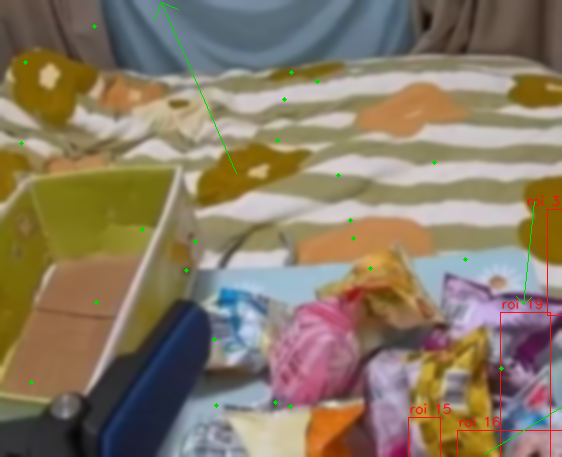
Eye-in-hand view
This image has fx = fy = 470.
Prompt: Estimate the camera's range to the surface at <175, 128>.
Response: 121.3 cm

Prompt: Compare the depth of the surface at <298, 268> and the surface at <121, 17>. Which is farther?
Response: The surface at <121, 17>

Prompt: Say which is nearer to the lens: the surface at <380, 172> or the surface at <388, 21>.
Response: The surface at <380, 172>

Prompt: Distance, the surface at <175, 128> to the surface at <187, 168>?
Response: 18.8 cm

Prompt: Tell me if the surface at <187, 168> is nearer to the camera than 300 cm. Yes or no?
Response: Yes

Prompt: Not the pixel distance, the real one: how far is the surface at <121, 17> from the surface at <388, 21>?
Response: 103.3 cm

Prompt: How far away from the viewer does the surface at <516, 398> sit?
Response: 31.4 cm

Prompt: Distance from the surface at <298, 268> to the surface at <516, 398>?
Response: 29.6 cm

